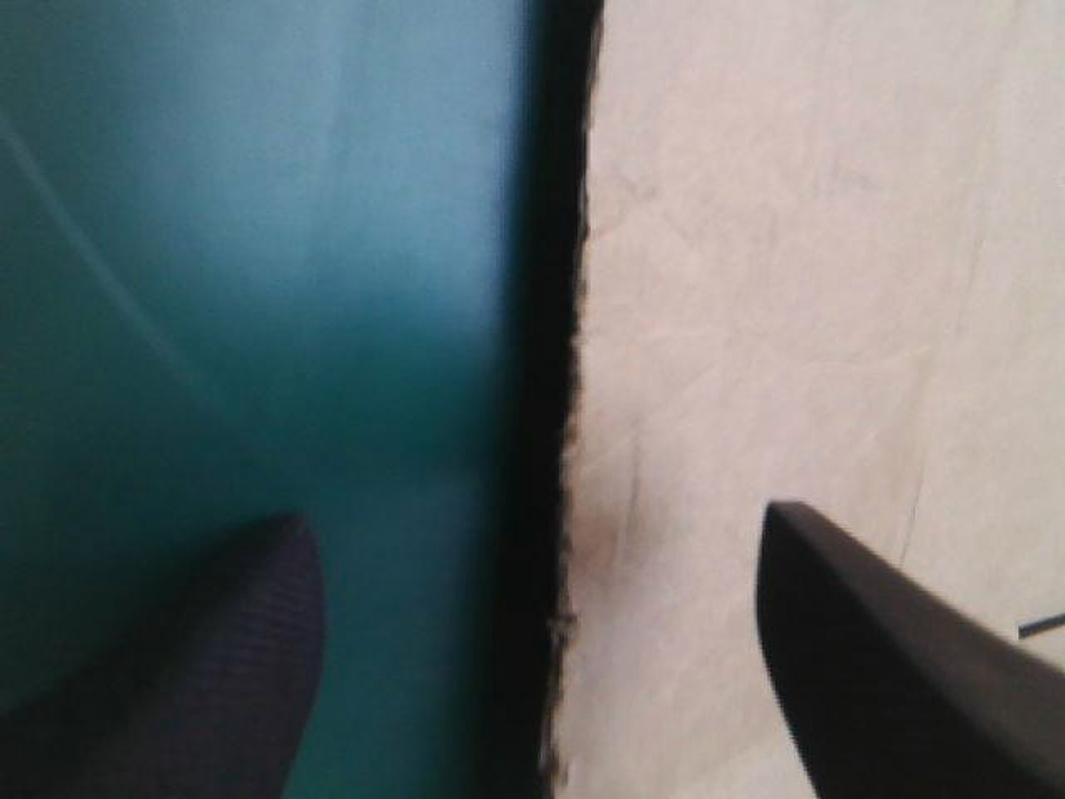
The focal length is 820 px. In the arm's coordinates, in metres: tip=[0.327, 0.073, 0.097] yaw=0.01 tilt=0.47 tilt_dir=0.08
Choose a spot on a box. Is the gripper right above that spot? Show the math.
Box: pixel (799, 302)
Spot straight below the gripper: (475, 510)
Gap right in the image: about 0.070 m
Gap up in the image: about 0.025 m
Image right, in the arm's axes = (cos(yaw), sin(yaw)) = (cos(0.01), sin(0.01)) = (1.000, 0.010)
Image up, in the arm's axes = (-sin(yaw), cos(yaw)) = (-0.010, 1.000)
Move = gap right * image right + gap up * image up = 0.070 * (1.000, 0.010) + 0.025 * (-0.010, 1.000) = (0.070, 0.026) m
Target = tip + move = (0.327, 0.073) + (0.070, 0.026) = (0.397, 0.099) m
Length of the move = sqrt(0.070^2 + 0.026^2) = 0.075 m
Lined up (within 0.02 m)? 0.075 >= 0.02, so no
